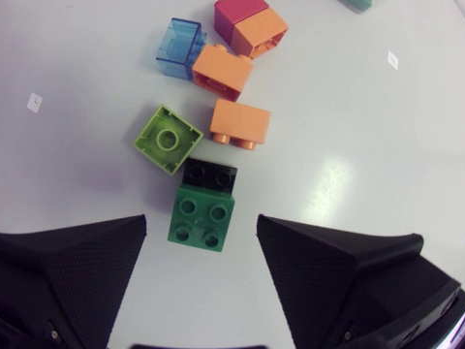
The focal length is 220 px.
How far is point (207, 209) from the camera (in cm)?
11.5
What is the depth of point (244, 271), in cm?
15.6
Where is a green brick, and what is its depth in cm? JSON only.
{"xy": [201, 221], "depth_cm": 11.5}
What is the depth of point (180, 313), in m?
0.16
